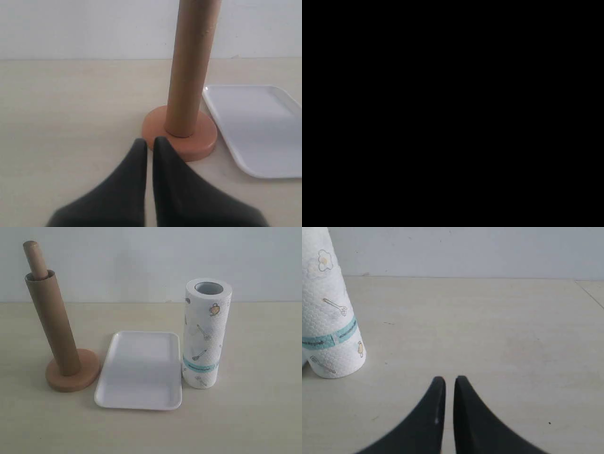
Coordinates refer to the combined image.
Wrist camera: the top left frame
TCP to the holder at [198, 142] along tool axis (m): 0.218
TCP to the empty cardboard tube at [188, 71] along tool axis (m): 0.196
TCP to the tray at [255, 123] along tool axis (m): 0.298
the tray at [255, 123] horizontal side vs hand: right
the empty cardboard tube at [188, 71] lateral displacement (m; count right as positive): +0.049
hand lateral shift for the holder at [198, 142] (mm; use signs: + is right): +74
